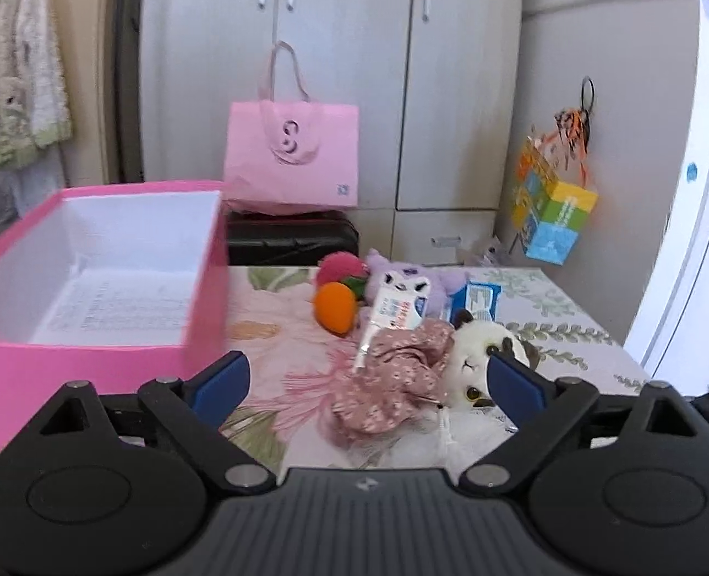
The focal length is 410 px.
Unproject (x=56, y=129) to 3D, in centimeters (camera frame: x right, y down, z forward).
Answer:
(-77.1, -39.1, 79.3)

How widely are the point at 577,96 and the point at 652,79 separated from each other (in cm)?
26.1

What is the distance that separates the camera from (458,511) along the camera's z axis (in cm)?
5.1

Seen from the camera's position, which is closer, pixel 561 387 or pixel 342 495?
pixel 342 495

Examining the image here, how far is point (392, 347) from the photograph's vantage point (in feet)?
0.78

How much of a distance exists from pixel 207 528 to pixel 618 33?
976mm

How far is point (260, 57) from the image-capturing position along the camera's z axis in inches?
34.33

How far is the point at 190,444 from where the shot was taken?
6.7 cm

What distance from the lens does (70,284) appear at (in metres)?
0.39

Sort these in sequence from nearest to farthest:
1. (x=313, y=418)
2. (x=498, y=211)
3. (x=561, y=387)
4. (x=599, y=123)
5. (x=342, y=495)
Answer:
(x=342, y=495), (x=561, y=387), (x=313, y=418), (x=599, y=123), (x=498, y=211)

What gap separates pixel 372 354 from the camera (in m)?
0.24

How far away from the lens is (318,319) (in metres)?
0.39

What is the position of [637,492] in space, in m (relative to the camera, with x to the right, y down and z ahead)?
(0.042, 0.032, 0.046)

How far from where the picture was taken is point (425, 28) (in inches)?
35.63

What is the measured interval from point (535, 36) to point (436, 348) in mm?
1109

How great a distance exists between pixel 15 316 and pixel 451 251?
1.16m

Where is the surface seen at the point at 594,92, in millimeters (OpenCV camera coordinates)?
(534, -426, 726)

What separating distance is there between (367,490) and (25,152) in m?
1.13

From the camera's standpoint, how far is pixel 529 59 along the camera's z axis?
97.7cm

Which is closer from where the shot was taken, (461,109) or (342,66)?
(342,66)

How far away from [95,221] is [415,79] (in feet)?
2.87

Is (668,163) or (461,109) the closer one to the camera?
(668,163)

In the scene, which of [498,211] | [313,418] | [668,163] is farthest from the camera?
[498,211]
